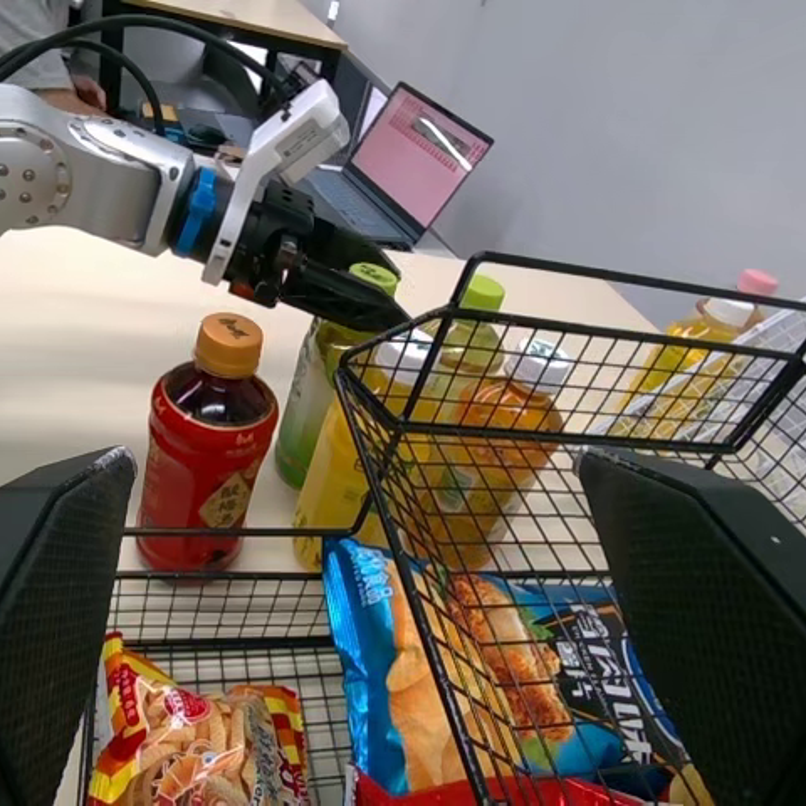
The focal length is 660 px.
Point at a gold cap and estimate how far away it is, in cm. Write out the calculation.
Pixel: (230, 340)
Edges: (197, 345), (261, 345)
Span in pixels = 261 - 197 = 64 px
Physical span ≈ 3.0 cm
Distance = focal length · physical span / span in pixels = 660 · 3.0 / 64 = 30.9 cm
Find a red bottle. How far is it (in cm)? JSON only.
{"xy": [212, 410], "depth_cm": 31.5}
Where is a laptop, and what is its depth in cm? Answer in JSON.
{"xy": [417, 151], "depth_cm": 115.3}
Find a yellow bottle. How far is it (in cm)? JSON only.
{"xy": [334, 486], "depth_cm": 36.1}
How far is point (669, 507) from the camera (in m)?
0.078
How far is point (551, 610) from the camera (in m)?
0.324
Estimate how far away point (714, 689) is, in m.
0.070
